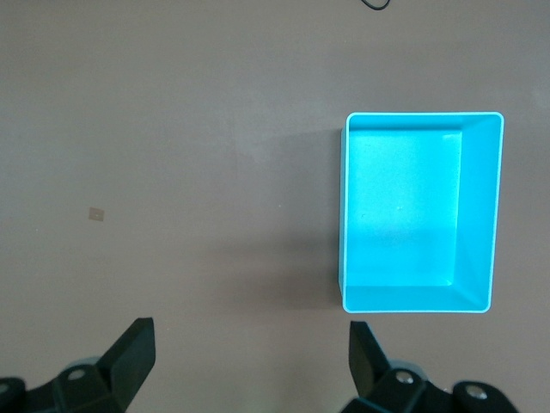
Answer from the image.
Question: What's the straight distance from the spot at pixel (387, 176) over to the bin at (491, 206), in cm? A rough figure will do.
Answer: 17 centimeters.

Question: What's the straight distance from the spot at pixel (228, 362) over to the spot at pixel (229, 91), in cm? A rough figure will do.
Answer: 52 centimeters.

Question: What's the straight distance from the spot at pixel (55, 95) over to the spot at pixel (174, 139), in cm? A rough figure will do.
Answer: 23 centimeters.

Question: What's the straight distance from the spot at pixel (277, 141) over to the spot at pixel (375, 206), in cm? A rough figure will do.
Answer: 22 centimeters.

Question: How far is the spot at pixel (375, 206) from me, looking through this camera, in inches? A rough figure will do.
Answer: 24 inches.

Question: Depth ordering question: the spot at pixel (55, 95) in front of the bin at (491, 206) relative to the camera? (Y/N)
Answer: N.

